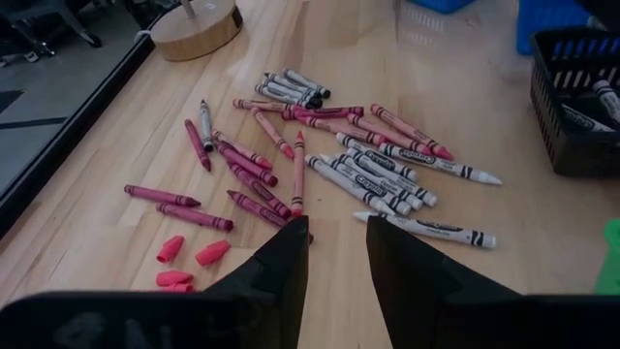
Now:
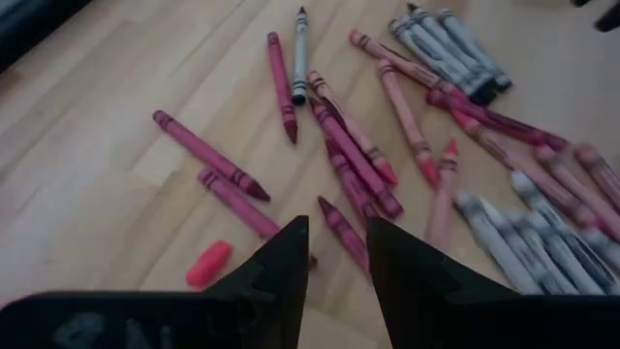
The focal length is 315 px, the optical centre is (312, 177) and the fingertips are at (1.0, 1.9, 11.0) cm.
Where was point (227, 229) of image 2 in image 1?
[179, 229]
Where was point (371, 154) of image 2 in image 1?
[253, 157]
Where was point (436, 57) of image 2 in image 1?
[283, 94]
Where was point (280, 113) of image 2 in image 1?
[199, 158]
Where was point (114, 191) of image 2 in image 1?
[109, 238]
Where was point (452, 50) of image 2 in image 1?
[292, 87]
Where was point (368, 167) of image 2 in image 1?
[253, 165]
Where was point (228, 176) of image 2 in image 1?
[173, 202]
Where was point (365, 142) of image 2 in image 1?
[248, 152]
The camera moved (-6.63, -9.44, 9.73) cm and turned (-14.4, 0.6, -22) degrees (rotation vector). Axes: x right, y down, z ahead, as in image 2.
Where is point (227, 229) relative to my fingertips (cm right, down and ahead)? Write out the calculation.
Same point in image 1: (179, 229)
Lens distortion: small
With the camera's turn undone = (179, 229) rotated by (14.4, -0.6, 22) degrees = (179, 96)
Shift in y = 96 − 229 = -133 px
Pixels from centre = 96 − 177 = -81 px
Depth = (focal length × move down − pixels from centre × move ahead) / shift = (315 × (-9.44) − (-81) × 9.73) / (-133) = (-2973.6 − (-788.13)) / (-133) = -2185.47 / (-133) = 16.4 cm
Right of the camera = (x − centre x) × depth / focal length = (227 − 312) × 16.4 / 315 = -4.4 cm
Down from the camera = (y − centre y) × depth / focal length = (229 − 177) × 16.4 / 315 = 2.7 cm
Offset = (right, down, depth) − fingertips = (-4.4, 2.7, 16.4) − (1.0, 1.9, 11.0) = (-5.4, 0.8, 5.4) cm
Between the fingers? no
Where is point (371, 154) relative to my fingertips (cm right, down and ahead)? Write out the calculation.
Same point in image 1: (253, 157)
Lens distortion: small
With the camera's turn undone = (253, 157) rotated by (14.4, -0.6, 22) degrees = (274, 53)
Shift in y = 53 − 154 = -101 px
Pixels from centre = 53 − 177 = -124 px
Depth = (focal length × move down − pixels from centre × move ahead) / shift = (315 × (-9.44) − (-124) × 9.73) / (-101) = (-2973.6 − (-1206.52)) / (-101) = -1767.08 / (-101) = 17.5 cm
Right of the camera = (x − centre x) × depth / focal length = (371 − 312) × 17.5 / 315 = 3.3 cm
Down from the camera = (y − centre y) × depth / focal length = (154 − 177) × 17.5 / 315 = -1.3 cm
Offset = (right, down, depth) − fingertips = (3.3, -1.3, 17.5) − (1.0, 1.9, 11.0) = (2.3, -3.2, 6.5) cm
Between the fingers? no
